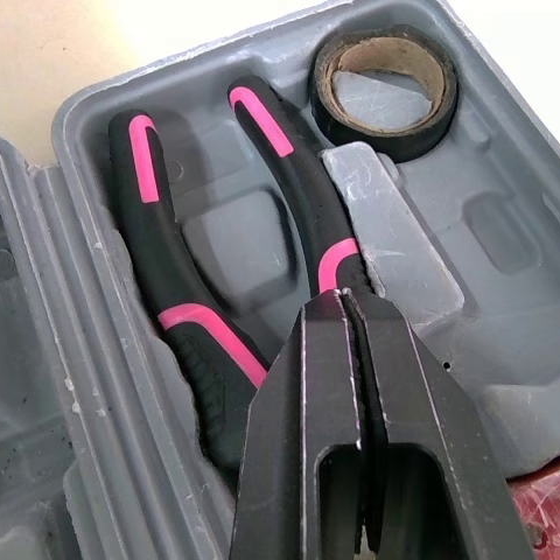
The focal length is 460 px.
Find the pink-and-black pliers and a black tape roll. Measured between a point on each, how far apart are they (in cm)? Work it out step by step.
Pink-and-black pliers: pixel (222, 364), depth ≈ 10.0 cm
Black tape roll: pixel (398, 49), depth ≈ 13.6 cm
Offset in the image plane ≈ 10.0 cm
Depth offset = 13.6 - 10.0 = 3.6 cm
Distance = √(offset in the image plane² + depth offset²) = √(10.0² + 3.6²) = 10.6 cm
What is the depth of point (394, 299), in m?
0.110
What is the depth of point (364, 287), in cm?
11.1
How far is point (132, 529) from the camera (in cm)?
8.4
